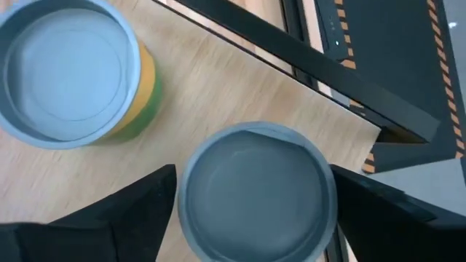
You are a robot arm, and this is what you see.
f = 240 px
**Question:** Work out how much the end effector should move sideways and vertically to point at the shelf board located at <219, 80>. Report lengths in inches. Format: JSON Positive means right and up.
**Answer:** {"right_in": -0.7, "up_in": 1.4}

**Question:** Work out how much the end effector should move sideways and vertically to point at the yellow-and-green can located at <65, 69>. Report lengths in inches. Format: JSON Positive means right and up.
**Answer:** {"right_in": -3.3, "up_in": 1.8}

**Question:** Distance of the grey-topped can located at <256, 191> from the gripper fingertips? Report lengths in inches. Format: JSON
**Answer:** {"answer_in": 0.4}

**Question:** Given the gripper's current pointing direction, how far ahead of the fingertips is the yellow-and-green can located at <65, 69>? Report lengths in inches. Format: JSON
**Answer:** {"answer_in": 0.4}

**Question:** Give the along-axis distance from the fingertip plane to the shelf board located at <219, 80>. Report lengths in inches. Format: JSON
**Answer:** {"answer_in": 1.7}

